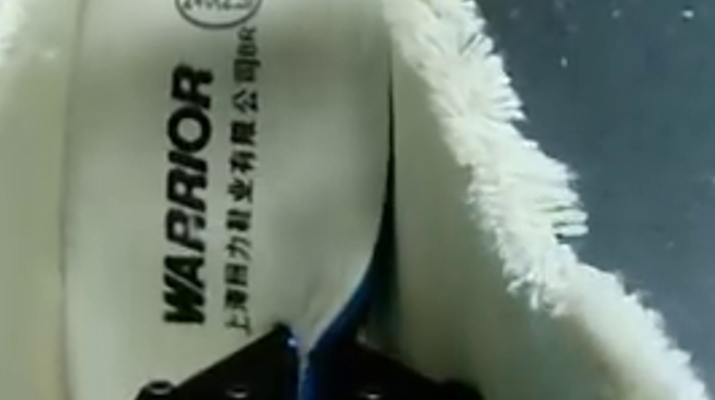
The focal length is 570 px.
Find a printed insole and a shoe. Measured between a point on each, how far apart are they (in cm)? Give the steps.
Printed insole: pixel (229, 63), depth ≈ 10.0 cm
Shoe: pixel (219, 116), depth ≈ 10.0 cm
Offset in the image plane ≈ 1.0 cm
Depth offset = 10.0 − 10.0 = 0.0 cm
Total distance = √(offset in the image plane² + depth offset²) = √(1.0² + 0.0²) = 1.0 cm
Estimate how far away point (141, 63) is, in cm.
10.1
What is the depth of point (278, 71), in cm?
9.9
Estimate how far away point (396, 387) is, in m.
0.081
